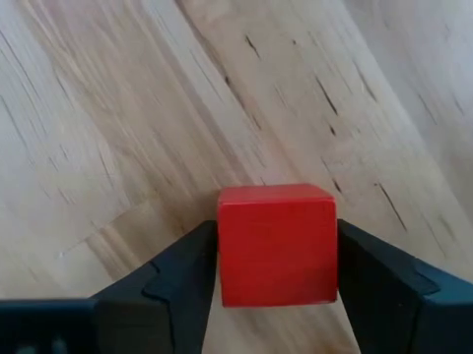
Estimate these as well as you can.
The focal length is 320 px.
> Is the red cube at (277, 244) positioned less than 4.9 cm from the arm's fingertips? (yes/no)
yes
